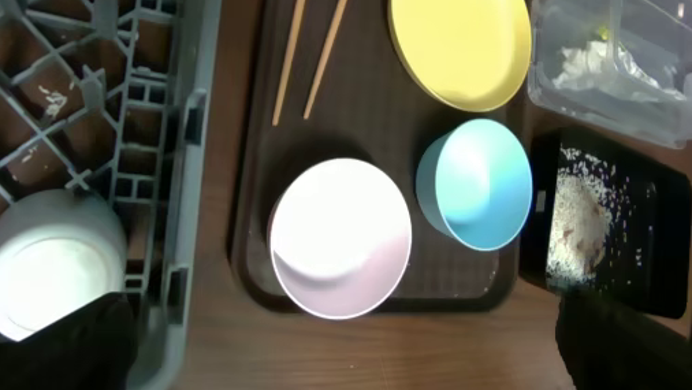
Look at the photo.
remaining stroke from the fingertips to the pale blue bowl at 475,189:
321 mm
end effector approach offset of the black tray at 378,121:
312 mm
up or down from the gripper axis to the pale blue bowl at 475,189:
down
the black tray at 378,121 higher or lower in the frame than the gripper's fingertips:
higher
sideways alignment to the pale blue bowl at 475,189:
139 mm right
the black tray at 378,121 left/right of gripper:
right
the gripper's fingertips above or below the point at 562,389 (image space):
above
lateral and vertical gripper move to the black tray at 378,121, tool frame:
36 mm right and 81 mm down
